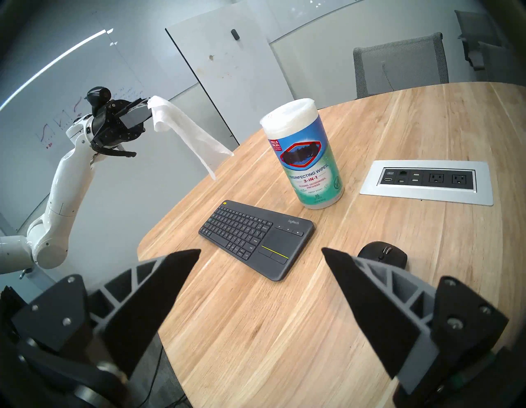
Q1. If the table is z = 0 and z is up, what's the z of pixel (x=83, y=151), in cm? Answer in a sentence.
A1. Its height is 36 centimetres.

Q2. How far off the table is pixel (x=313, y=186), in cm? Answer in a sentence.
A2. It's 7 centimetres up.

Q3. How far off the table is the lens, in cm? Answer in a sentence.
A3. The camera is at 31 centimetres.

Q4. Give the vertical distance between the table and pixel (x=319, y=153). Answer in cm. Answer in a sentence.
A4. It's 13 centimetres up.

